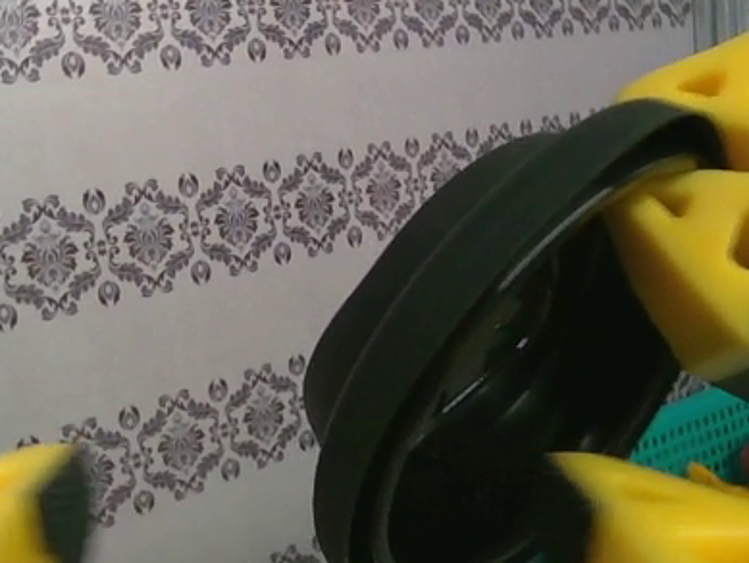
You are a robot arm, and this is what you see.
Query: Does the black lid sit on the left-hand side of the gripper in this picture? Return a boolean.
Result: false
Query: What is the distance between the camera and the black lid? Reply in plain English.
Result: Looks like 94 millimetres.
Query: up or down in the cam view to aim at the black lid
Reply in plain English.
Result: Should be up.
